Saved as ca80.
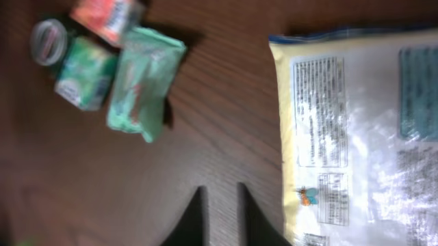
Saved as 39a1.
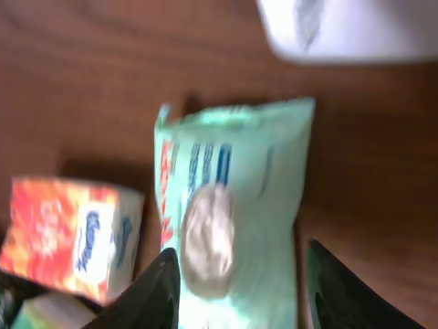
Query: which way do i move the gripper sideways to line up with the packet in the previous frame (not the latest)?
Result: left
